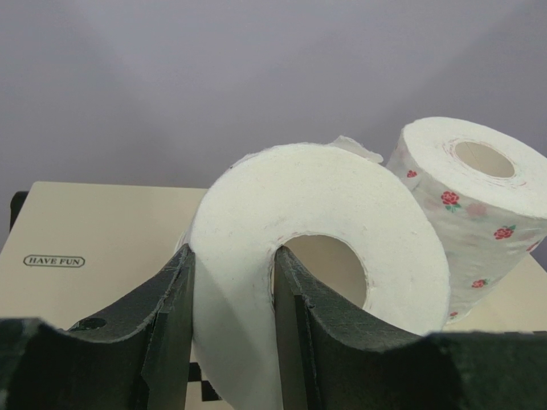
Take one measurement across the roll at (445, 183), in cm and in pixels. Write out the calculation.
True size: about 10.8 cm
Edge pixels: (400, 136), (520, 260)
Size in pixels = sqrt((520 - 400)^2 + (260 - 136)^2) = 173 px
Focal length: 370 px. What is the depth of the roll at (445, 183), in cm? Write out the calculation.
Depth = focal length * true size / size in pixels = 370 * 10.8 / 173 = 23.1 cm
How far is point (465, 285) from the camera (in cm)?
24.7
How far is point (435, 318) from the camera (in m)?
0.138
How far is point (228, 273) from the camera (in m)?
0.132
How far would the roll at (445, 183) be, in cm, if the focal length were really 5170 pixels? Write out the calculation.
Depth = focal length * true size / size in pixels = 5170 * 10.8 / 173 = 322.8 cm
